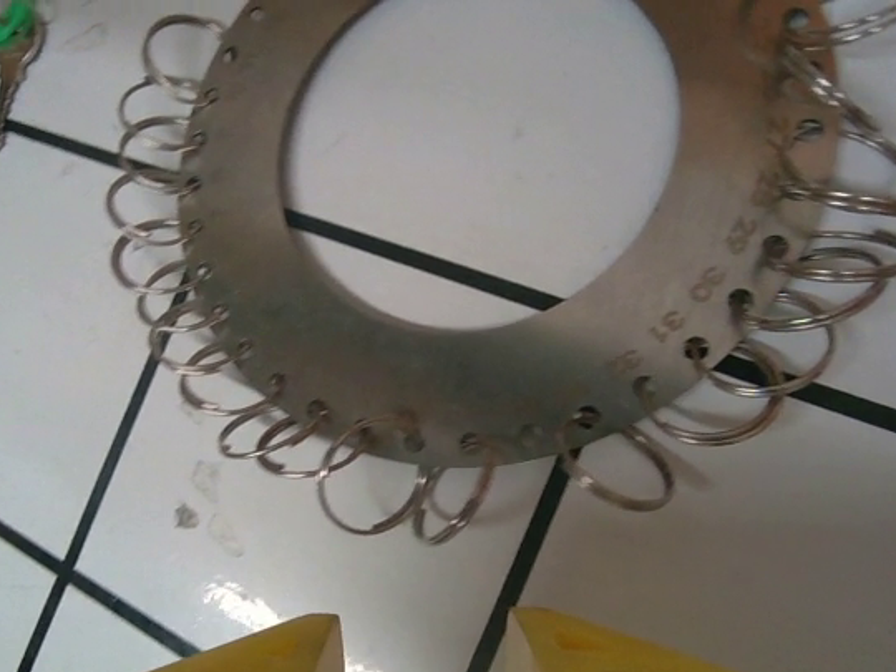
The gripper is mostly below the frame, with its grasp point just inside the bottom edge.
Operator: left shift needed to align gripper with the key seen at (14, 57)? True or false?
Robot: true
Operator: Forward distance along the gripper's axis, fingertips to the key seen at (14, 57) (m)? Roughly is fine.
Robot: 0.14 meters
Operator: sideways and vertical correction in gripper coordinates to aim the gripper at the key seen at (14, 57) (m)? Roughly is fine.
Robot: left: 0.12 meters / up: 0.08 meters
